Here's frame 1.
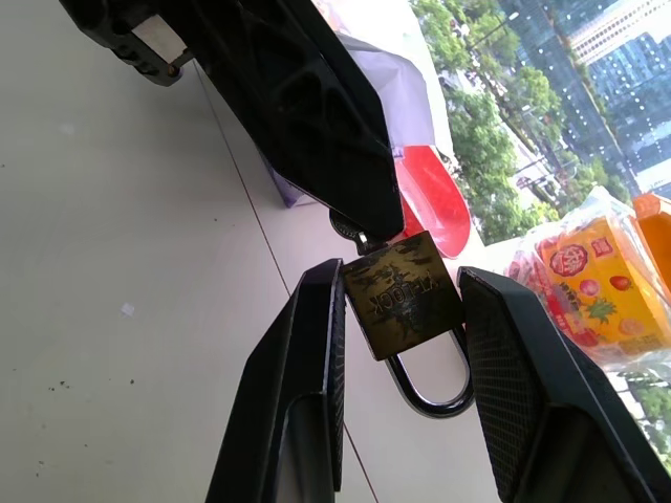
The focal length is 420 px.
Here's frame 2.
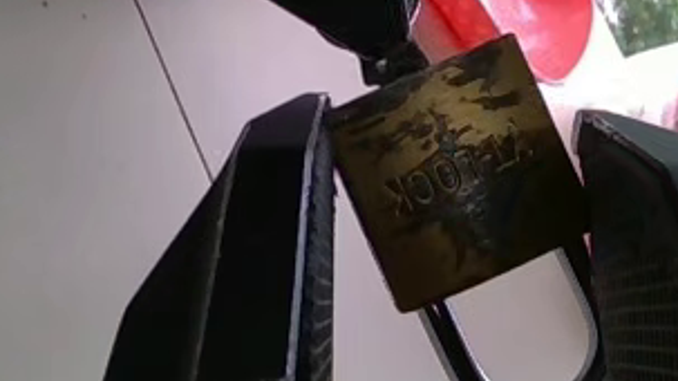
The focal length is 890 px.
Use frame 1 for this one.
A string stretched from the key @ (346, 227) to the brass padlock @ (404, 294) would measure 0.8 in.
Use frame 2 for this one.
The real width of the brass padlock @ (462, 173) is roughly 0.9 in.
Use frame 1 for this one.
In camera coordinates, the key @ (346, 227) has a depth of 3.9 in.
